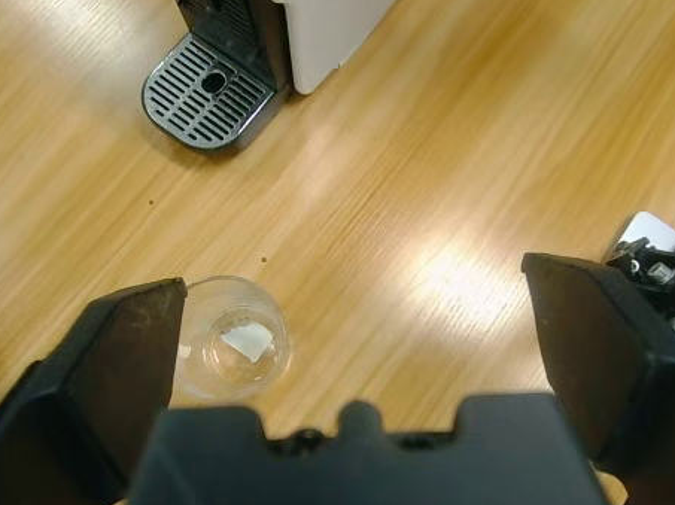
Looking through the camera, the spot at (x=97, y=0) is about 16.1in away.
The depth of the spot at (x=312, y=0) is 12.0in.
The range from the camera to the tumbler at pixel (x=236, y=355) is 12.8in.
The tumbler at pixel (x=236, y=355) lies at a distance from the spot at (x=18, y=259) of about 7.1in.
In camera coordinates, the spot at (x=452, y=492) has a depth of 1.7in.
